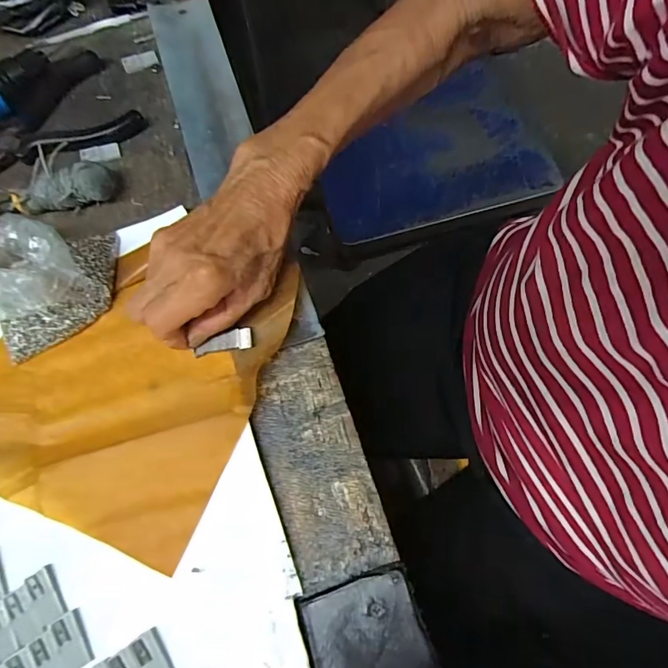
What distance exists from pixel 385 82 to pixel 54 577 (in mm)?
349

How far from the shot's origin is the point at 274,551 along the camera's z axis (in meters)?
0.252

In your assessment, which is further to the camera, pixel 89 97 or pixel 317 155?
pixel 89 97

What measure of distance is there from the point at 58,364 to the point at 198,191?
156 millimetres

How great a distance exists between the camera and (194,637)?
0.792 ft

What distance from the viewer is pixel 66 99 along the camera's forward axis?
37.4cm

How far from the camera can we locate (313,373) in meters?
0.293

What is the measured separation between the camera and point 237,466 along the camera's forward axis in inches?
10.38

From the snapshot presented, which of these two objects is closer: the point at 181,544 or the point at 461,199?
the point at 181,544

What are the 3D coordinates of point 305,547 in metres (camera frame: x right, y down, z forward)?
(-0.016, 0.120, 0.258)

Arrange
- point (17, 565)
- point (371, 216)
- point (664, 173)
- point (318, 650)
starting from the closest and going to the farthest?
point (664, 173) → point (318, 650) → point (17, 565) → point (371, 216)

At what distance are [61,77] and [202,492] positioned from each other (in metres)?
0.360

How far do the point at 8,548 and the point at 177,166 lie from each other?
27.7cm

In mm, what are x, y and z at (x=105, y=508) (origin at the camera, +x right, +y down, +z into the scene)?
(-130, 99, 258)

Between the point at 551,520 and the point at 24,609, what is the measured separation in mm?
314

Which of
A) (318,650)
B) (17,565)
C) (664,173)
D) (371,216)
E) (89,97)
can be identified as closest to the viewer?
(664,173)

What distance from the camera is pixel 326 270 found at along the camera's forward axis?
3.495 feet

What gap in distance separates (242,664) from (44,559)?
126mm

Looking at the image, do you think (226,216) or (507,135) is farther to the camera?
(507,135)

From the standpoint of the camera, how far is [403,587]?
240mm

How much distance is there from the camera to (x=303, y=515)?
263 millimetres

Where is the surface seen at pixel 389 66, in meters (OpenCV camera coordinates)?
(0.034, -0.164, 0.280)

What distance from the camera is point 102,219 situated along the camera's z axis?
0.339 meters
